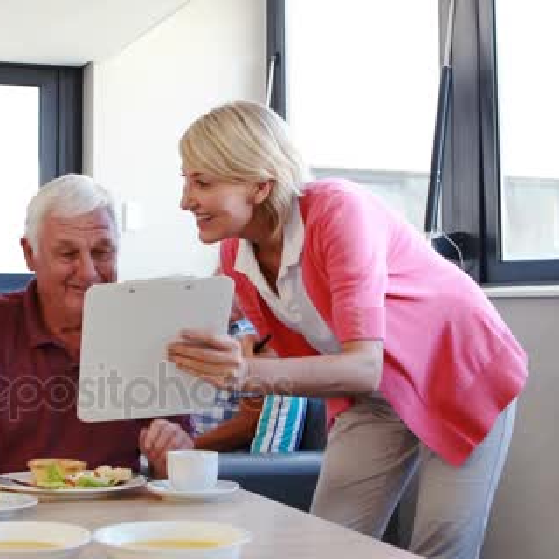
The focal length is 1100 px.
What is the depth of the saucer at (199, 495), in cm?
156.2
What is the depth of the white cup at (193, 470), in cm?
157.5
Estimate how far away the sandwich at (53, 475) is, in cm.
163.0
